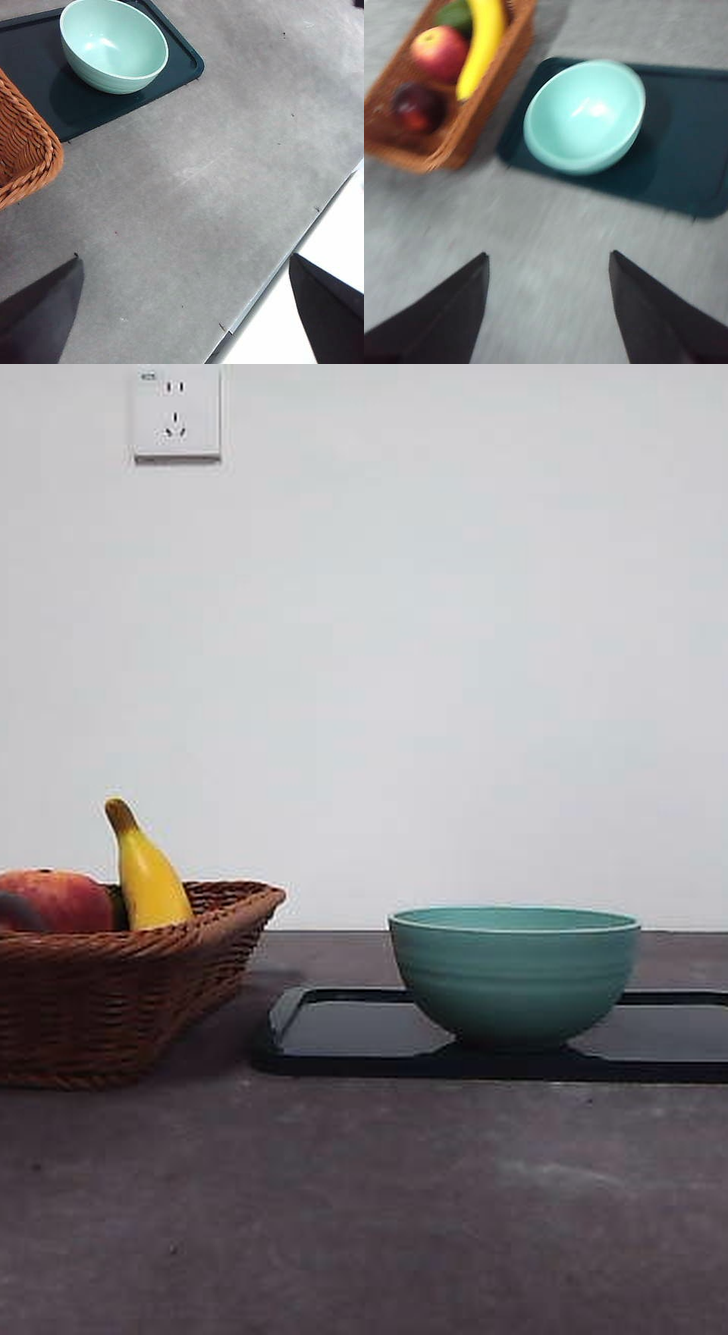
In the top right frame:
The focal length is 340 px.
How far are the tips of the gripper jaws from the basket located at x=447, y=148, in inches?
~11.4 inches
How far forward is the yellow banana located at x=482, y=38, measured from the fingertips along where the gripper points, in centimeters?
~36.8 centimeters
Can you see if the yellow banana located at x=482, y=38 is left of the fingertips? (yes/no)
Yes
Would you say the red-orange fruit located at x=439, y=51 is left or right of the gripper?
Left
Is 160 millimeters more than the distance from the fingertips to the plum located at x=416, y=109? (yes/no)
No
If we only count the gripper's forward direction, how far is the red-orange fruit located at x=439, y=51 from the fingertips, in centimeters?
~37.2 centimeters
